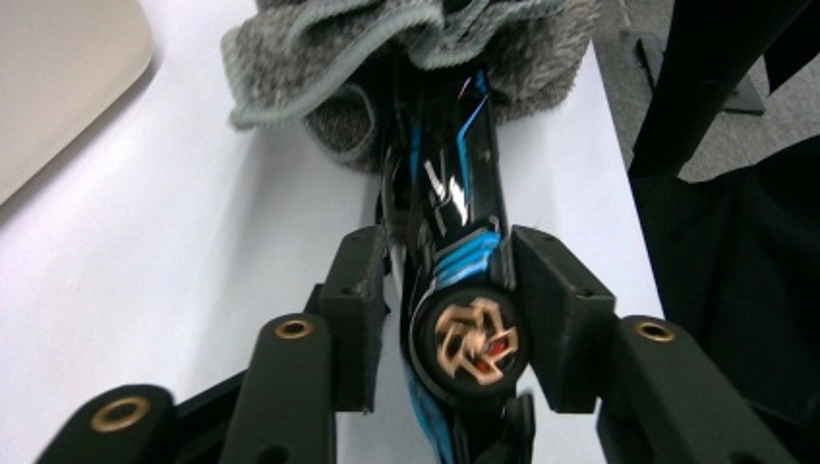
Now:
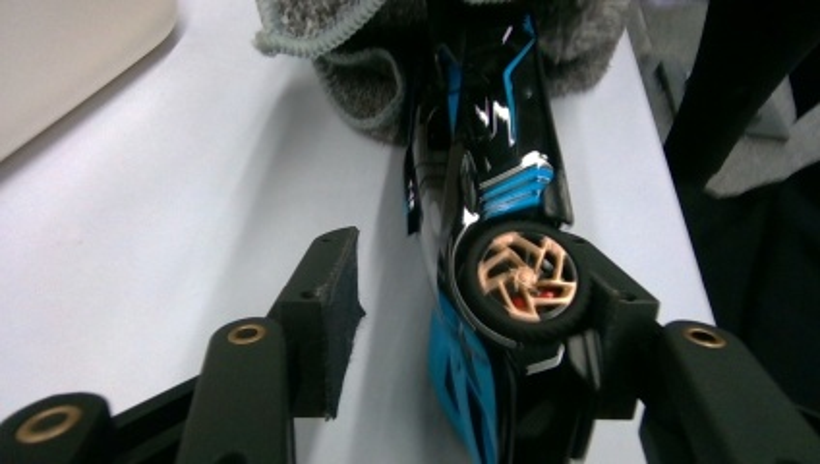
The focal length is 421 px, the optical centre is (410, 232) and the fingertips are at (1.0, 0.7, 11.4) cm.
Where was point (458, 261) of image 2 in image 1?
[417, 329]
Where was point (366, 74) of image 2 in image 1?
[341, 104]
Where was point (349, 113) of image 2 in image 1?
[326, 144]
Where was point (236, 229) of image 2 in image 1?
[226, 265]
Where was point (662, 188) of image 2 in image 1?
[623, 205]
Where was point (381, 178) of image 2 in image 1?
[360, 207]
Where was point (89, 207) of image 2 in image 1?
[85, 252]
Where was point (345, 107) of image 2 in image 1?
[322, 138]
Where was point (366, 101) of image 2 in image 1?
[343, 130]
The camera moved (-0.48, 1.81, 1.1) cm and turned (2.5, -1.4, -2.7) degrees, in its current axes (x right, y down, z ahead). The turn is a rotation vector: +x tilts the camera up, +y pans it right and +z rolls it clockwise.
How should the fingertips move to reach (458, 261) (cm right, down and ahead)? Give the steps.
Match in image 1: (417, 329)
Lens distortion: small
Corrected for the turn = (417, 329) rotated by (-2.5, 1.4, 2.7) degrees = (422, 349)
Shift in y = 349 - 261 = 88 px
Pixels from centre = 349 - 232 = 117 px
Depth = (focal length · move down - pixels from centre · move ahead) / shift = (421 · 1.81 - 117 · 1.1) / 88 = (762.01 - 128.7) / 88 = 633.31 / 88 = 7.2 cm
Right of the camera = (x - centre x) · depth / focal length = (458 - 410) · 7.2 / 421 = 0.8 cm
Down from the camera = (y - centre y) · depth / focal length = (261 - 232) · 7.2 / 421 = 0.5 cm
Offset = (right, down, depth) - fingertips = (0.8, 0.5, 7.2) - (1.0, 0.7, 11.4) = (-0.2, -0.2, -4.2) cm
Would closing now pinch that exact spot? maybe
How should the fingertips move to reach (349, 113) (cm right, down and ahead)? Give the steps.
Match in image 1: (326, 144)
Lens distortion: small
Corrected for the turn = (326, 144) rotated by (-2.5, 1.4, 2.7) degrees = (341, 160)
Shift in y = 160 - 113 = 47 px
Pixels from centre = 160 - 232 = -72 px
Depth = (focal length · move down - pixels from centre · move ahead) / shift = (421 · 1.81 - (-72) · 1.1) / 47 = (762.01 - (-79.2)) / 47 = 841.21 / 47 = 17.9 cm
Right of the camera = (x - centre x) · depth / focal length = (349 - 410) · 17.9 / 421 = -2.6 cm
Down from the camera = (y - centre y) · depth / focal length = (113 - 232) · 17.9 / 421 = -5.1 cm
Offset = (right, down, depth) - fingertips = (-2.6, -5.1, 17.9) - (1.0, 0.7, 11.4) = (-3.6, -5.8, 6.5) cm
Would closing now pinch that exact spot? no
